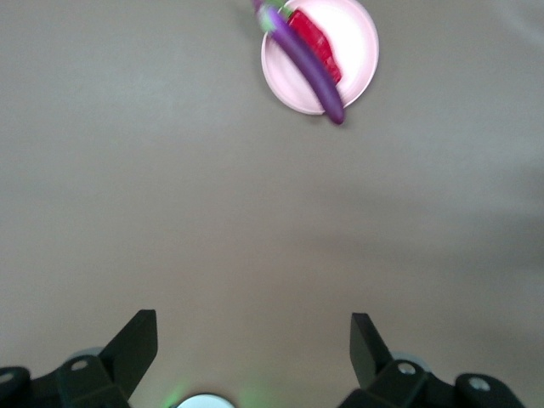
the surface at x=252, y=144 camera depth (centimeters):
62.1
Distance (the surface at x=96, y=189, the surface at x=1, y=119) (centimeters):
21.1
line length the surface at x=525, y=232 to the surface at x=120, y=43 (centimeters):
85.6
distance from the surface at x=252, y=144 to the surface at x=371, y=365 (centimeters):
53.9
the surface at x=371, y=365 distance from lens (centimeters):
11.7
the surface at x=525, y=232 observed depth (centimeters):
65.6
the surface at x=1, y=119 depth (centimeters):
61.0
